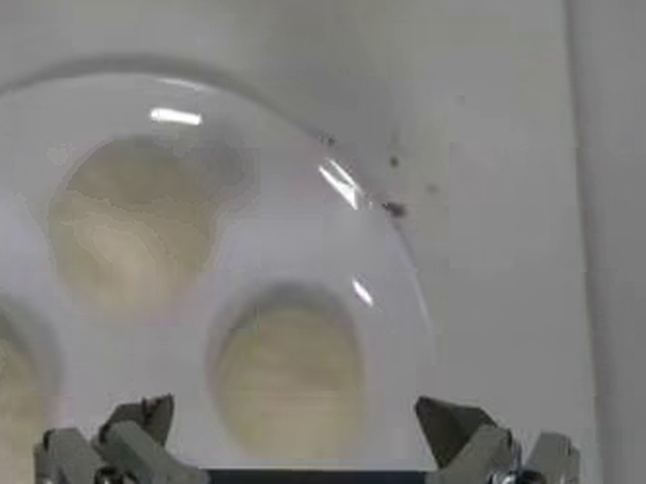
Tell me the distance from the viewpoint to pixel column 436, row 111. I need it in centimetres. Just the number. 42
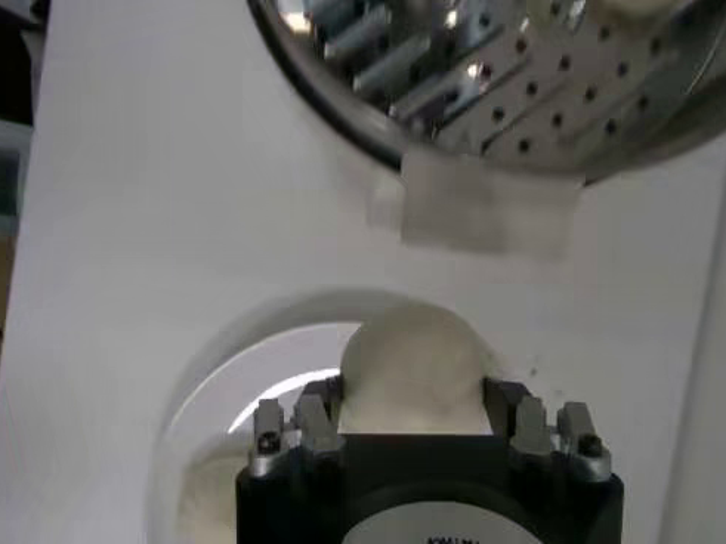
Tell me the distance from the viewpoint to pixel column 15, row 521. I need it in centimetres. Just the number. 41
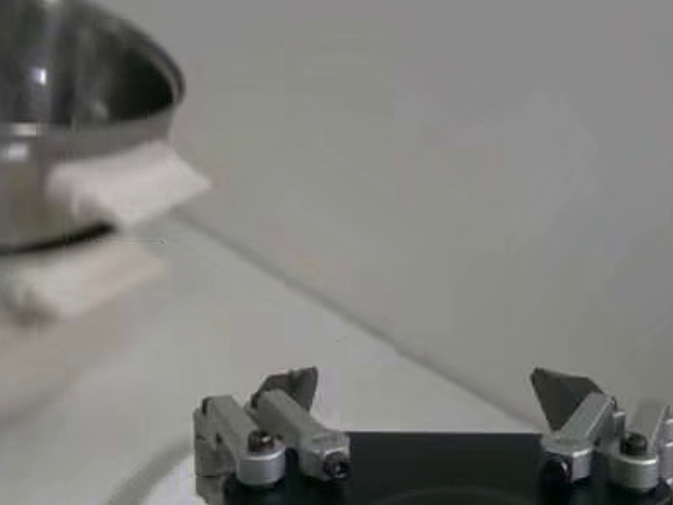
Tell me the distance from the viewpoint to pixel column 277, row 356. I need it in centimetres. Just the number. 52
